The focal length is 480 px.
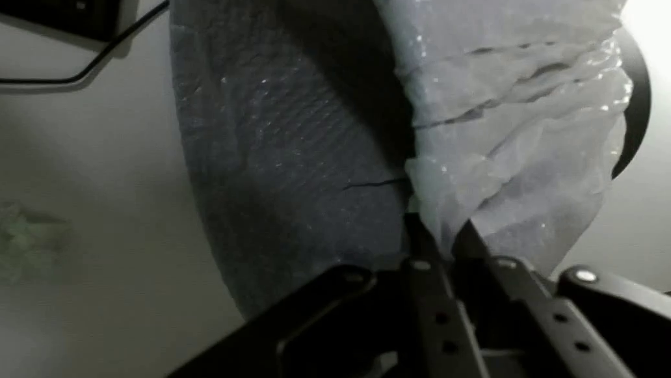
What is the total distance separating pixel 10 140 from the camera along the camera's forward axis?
36.5cm

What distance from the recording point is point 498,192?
0.17m

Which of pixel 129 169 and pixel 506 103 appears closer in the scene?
pixel 506 103

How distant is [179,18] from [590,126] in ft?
0.94

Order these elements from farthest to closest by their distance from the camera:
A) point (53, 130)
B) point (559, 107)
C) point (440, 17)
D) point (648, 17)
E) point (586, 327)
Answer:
1. point (648, 17)
2. point (53, 130)
3. point (559, 107)
4. point (440, 17)
5. point (586, 327)

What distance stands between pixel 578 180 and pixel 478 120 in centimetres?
5.6

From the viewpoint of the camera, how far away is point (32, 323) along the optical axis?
43.7cm

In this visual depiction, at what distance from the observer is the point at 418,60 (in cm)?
15.0

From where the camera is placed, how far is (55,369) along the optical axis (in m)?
0.47

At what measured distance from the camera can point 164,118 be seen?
1.285 feet

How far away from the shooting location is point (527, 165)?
0.17 m

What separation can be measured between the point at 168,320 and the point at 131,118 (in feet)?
0.70

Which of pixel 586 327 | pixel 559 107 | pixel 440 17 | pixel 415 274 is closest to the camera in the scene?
pixel 586 327

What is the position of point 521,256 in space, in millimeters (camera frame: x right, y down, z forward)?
(72, 26, 181)

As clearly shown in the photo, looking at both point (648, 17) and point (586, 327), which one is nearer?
point (586, 327)

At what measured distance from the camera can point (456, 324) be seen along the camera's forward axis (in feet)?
0.31

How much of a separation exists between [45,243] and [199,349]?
20.3 centimetres

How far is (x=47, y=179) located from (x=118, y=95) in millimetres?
89

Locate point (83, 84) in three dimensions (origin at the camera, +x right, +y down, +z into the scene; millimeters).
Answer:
(-188, -78, 363)

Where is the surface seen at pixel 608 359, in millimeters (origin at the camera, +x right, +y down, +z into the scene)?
(49, 31, 84)

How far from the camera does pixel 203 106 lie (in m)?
0.38

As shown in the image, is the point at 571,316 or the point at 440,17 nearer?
the point at 571,316

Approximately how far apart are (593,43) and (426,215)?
9.6 cm
